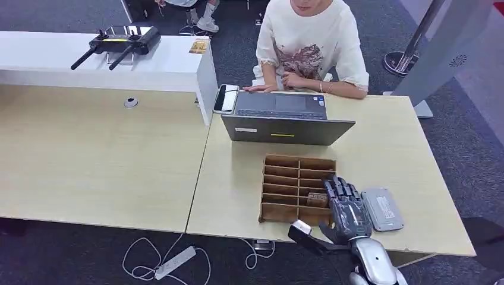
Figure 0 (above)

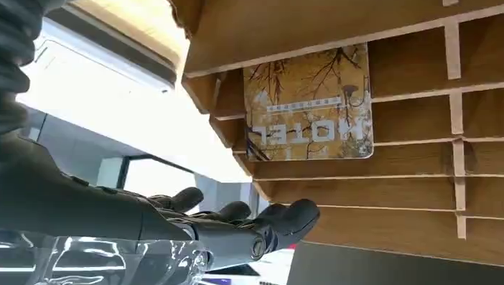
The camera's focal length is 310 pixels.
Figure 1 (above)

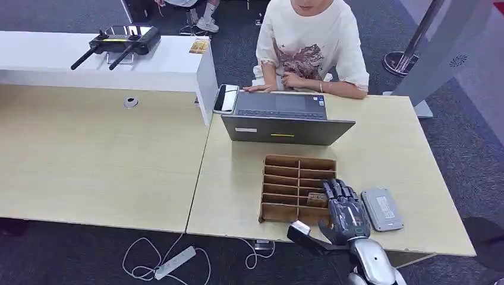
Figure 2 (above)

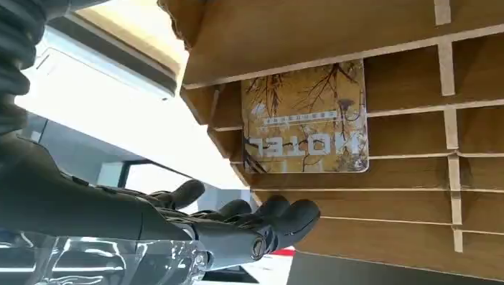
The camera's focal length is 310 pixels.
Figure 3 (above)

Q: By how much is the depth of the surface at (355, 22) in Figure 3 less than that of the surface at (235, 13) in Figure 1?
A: 30 mm.
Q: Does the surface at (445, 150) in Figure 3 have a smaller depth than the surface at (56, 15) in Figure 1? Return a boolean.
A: True
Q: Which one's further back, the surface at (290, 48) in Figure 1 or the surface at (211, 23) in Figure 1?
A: The surface at (211, 23) in Figure 1.
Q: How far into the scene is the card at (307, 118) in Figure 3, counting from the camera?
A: Approximately 125 mm.
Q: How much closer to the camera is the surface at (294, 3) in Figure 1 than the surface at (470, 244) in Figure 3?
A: 47 mm.
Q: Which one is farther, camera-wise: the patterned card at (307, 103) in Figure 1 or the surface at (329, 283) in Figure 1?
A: The surface at (329, 283) in Figure 1.
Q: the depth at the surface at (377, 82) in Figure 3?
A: Approximately 119 mm.
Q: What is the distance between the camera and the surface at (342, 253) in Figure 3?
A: Approximately 191 mm.
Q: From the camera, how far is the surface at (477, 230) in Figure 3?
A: Approximately 144 mm.
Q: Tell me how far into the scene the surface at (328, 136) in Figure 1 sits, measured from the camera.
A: Approximately 120 mm.
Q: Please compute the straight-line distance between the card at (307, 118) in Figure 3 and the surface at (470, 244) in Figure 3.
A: Approximately 116 mm.
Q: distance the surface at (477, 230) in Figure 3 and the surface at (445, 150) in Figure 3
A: Approximately 52 mm.
